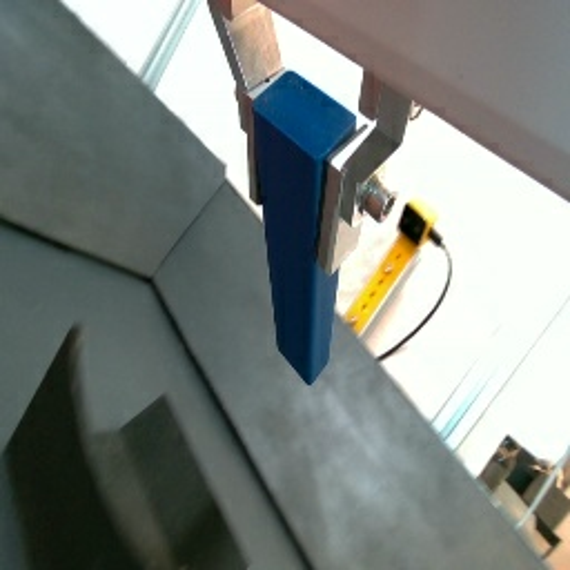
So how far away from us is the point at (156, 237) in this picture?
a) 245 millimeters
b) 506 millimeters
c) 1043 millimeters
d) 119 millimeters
b
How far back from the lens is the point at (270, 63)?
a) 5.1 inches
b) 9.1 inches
a
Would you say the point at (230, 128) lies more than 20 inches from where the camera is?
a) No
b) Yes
b
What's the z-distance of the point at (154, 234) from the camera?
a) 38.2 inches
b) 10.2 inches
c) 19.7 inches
c
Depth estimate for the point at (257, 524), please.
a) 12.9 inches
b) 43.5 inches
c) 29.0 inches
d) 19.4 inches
a
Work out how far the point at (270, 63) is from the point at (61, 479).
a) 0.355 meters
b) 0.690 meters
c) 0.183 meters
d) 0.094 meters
c
